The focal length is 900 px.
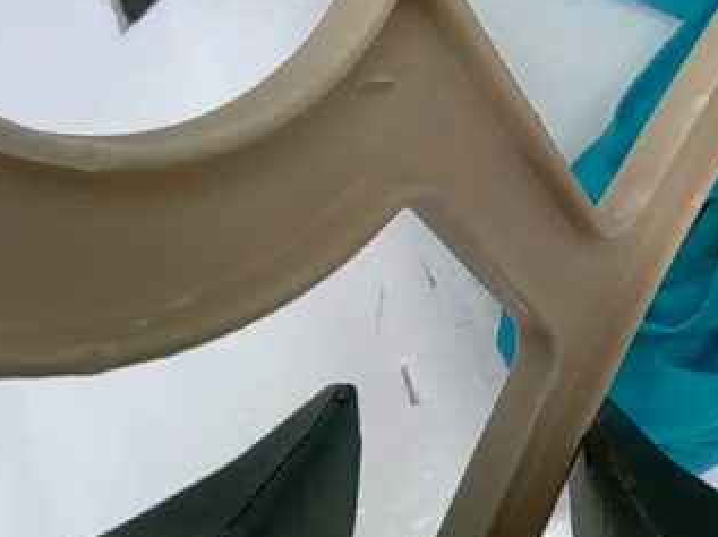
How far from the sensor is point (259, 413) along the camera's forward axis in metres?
0.408

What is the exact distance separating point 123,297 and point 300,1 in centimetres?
37.1

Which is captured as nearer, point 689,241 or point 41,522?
point 689,241

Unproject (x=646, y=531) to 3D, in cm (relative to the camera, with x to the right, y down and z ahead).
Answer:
(2.7, 2.5, 8.1)

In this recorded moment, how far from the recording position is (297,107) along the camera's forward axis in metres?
0.085

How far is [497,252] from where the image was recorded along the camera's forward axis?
10.4cm

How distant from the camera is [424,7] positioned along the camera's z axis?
0.092 m

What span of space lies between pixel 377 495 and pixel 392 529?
0.051 ft

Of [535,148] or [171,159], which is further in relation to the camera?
[535,148]

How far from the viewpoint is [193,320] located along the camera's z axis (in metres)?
0.087

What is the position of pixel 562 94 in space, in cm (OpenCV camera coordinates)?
(8.5, -7.2, 36.4)

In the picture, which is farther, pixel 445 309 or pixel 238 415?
pixel 238 415

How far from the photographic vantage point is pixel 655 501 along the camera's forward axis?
3.49 inches

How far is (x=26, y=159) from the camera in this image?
0.075 m

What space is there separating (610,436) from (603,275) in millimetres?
21

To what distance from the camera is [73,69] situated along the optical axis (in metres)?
0.493

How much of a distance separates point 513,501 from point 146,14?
0.415m
